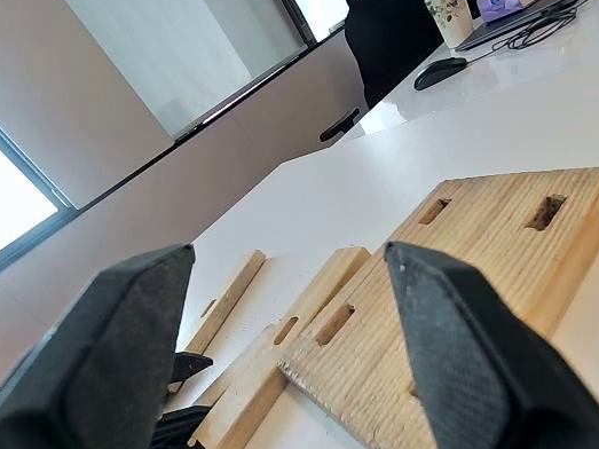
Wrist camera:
distance camera to pixel [164, 322] - 8.3 cm.
pixel [373, 204] depth from viewpoint - 44.8 cm.
measured depth of pixel [97, 294] - 6.9 cm.
